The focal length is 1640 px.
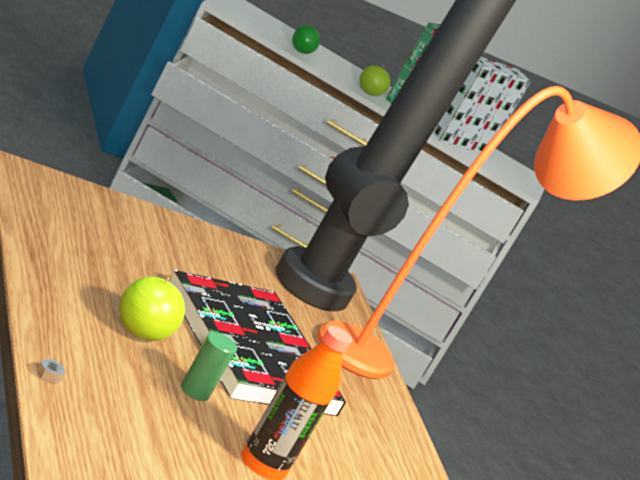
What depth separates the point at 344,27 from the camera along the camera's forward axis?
639.6 cm

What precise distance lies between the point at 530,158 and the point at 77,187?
13.222ft

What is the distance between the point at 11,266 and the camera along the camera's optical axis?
1953 mm

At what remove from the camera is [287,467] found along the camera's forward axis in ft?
5.992

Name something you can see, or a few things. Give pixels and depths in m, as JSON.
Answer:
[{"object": "bottle", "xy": [296, 407], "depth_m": 1.787}, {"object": "cylinder", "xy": [208, 366], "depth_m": 1.877}]

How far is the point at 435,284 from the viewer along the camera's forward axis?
3888 mm

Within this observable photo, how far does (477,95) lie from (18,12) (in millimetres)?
1647

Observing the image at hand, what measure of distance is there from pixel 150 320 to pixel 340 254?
0.416 metres

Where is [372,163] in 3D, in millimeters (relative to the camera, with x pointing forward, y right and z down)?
(2211, 71, -103)

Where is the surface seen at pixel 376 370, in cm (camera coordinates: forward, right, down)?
(215.6, 7.4, 17.1)

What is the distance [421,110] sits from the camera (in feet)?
7.135

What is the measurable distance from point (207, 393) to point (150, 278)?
157 mm

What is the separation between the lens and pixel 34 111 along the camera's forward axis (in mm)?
4247

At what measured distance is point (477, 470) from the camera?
3.730 metres

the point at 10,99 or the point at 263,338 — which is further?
the point at 10,99

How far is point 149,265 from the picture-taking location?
6.998 ft

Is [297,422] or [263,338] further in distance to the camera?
[263,338]

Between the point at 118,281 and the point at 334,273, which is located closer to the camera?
the point at 118,281
